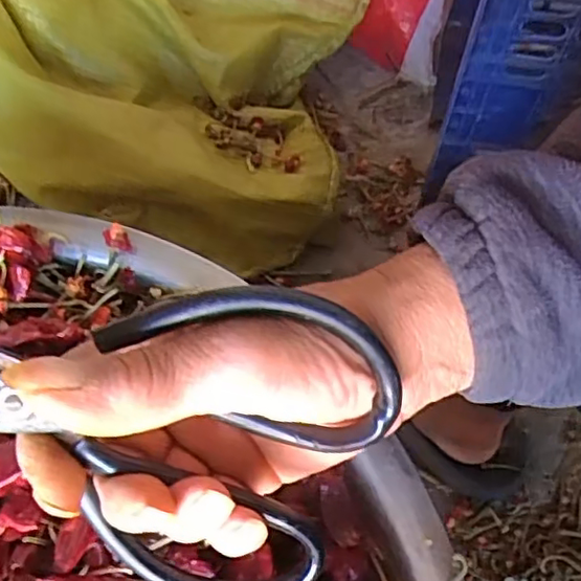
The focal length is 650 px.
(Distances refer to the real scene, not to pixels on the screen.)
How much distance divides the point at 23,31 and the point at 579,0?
57.7cm

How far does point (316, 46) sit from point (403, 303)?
0.695 meters

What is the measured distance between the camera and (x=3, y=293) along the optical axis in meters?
0.413

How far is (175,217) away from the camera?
735mm

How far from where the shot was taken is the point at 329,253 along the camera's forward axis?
0.817 meters

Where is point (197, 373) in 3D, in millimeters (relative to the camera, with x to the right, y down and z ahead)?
(-27, 24, 183)

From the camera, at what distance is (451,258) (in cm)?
21.7

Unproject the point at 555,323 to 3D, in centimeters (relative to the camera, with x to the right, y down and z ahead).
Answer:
(8.7, 1.2, 22.0)

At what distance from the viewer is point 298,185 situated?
0.755 metres

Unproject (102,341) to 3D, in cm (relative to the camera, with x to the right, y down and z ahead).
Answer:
(-5.8, 1.6, 19.5)

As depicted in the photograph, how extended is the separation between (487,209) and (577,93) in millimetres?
430

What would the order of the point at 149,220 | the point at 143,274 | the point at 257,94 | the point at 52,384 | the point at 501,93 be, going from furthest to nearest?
the point at 257,94, the point at 149,220, the point at 501,93, the point at 143,274, the point at 52,384

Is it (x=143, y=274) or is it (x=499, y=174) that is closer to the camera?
(x=499, y=174)

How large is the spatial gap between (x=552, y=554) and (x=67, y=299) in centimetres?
54.0

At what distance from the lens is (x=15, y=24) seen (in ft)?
2.417

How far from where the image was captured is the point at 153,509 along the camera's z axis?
19.7 cm

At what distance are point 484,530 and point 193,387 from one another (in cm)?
59.3

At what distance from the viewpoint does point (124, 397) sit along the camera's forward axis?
0.570 ft

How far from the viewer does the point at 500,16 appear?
0.527 m

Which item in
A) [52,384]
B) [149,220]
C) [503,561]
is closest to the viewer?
[52,384]

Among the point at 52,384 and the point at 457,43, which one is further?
the point at 457,43

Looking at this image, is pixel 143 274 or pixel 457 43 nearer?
pixel 143 274

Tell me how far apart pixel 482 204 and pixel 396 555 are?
0.825ft
